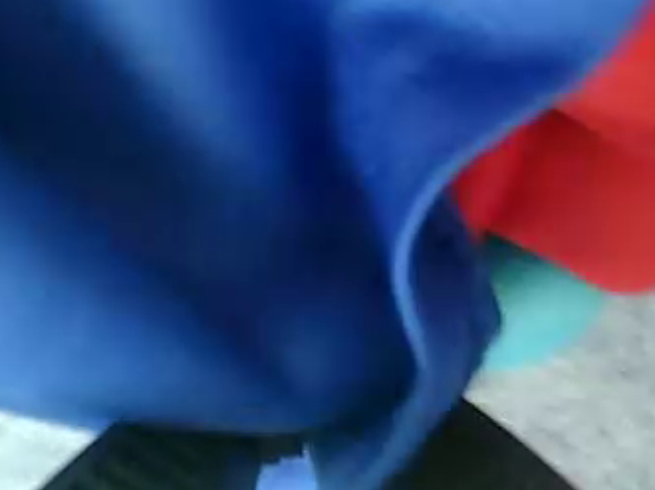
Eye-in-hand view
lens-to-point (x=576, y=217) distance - 5.2 inches
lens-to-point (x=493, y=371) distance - 7.1 inches
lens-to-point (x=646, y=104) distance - 3.8 inches
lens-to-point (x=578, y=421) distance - 7.0 inches
